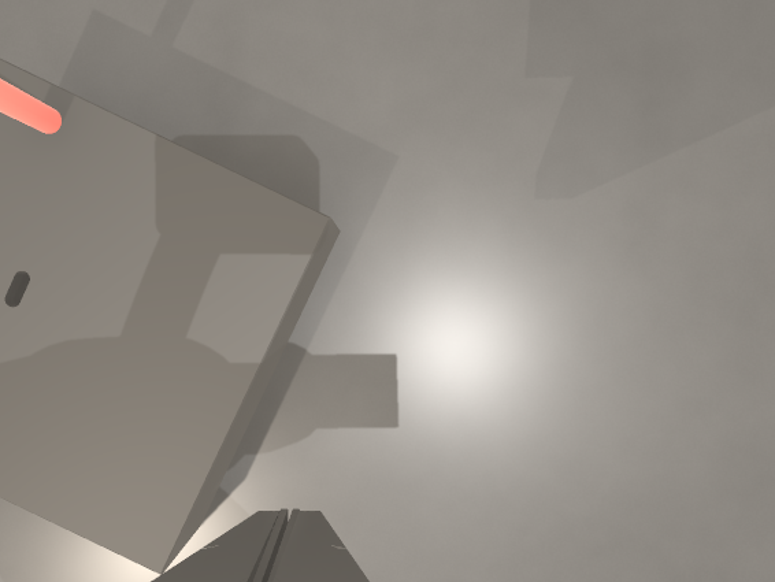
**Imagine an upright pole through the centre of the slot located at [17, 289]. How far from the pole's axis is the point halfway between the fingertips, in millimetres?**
114 mm

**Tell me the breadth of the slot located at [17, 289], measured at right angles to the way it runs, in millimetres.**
5 mm

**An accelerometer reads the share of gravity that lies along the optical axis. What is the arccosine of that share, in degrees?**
1°

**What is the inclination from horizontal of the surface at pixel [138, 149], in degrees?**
0°

